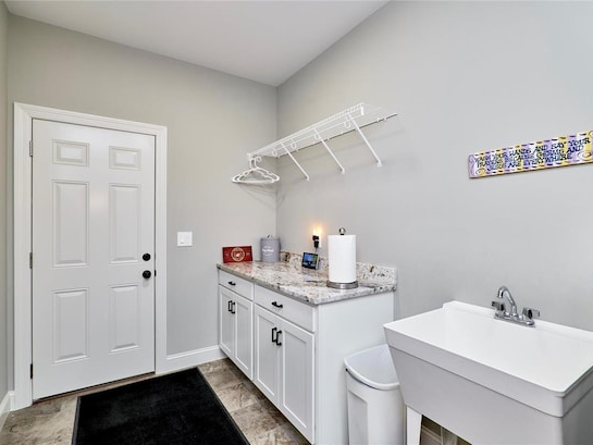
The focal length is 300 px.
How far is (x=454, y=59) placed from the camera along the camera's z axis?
1.60m

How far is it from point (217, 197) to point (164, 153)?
58 centimetres

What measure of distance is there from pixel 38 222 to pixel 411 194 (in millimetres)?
2559

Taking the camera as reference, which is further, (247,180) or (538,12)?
(247,180)

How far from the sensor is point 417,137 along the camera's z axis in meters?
1.79

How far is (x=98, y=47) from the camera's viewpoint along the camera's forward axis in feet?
7.67

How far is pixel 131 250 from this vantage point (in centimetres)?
245

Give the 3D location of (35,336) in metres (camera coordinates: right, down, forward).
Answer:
(-1.86, 0.81, 2.12)

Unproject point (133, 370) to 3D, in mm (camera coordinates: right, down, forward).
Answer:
(-1342, 1215, 2455)

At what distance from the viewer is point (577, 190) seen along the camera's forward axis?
1202 millimetres

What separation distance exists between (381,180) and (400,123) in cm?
37

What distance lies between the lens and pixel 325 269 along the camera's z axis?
2430mm

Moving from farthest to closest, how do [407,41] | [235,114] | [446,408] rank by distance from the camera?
[235,114], [407,41], [446,408]

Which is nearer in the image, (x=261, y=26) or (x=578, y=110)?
(x=578, y=110)

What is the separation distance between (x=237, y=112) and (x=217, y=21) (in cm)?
88

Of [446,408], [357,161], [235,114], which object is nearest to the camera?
[446,408]

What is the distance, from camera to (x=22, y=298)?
207 centimetres

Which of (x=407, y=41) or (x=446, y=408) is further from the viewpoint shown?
(x=407, y=41)

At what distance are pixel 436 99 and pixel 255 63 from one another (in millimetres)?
1718

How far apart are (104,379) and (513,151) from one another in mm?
3090

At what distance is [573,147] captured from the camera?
3.95 ft

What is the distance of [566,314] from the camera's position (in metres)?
1.24

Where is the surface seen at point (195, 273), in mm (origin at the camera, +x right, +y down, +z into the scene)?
(-915, 461, 2706)
